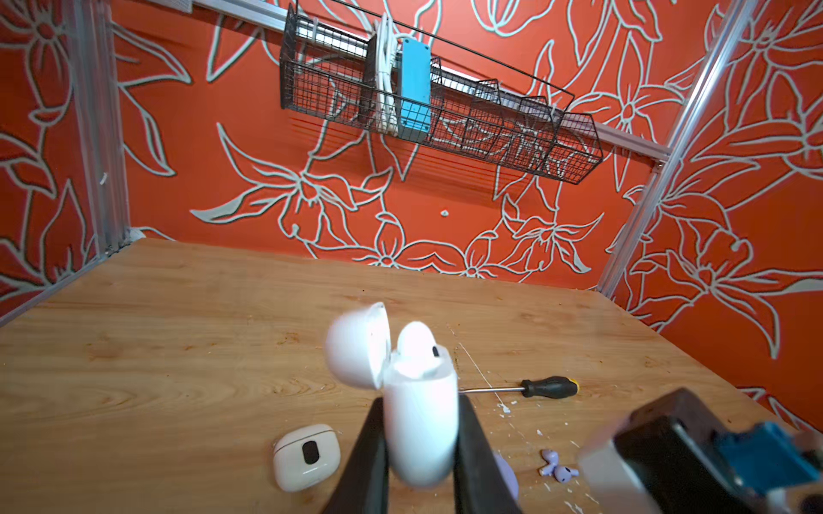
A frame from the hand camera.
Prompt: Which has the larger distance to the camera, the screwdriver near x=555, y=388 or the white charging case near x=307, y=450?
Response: the screwdriver

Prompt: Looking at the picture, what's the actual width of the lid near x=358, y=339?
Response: about 2.0cm

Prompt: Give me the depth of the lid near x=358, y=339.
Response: about 8.4cm

